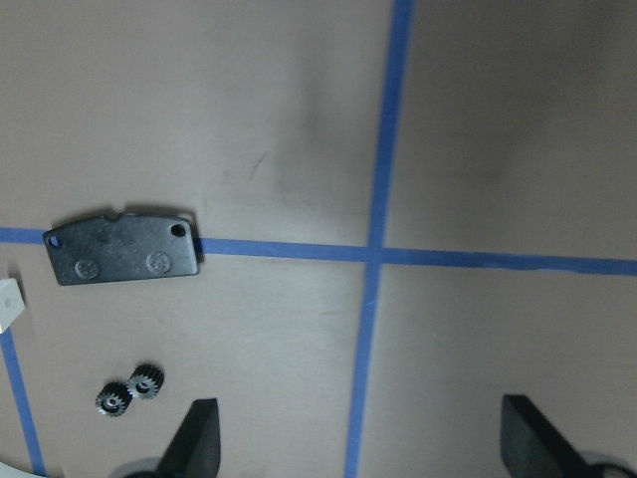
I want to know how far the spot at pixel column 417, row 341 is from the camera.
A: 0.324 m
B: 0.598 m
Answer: A
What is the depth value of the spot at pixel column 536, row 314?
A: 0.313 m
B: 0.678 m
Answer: A
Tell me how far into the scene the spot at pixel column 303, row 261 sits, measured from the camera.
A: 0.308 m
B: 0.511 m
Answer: A
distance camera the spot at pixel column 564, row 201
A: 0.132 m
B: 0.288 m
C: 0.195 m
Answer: B
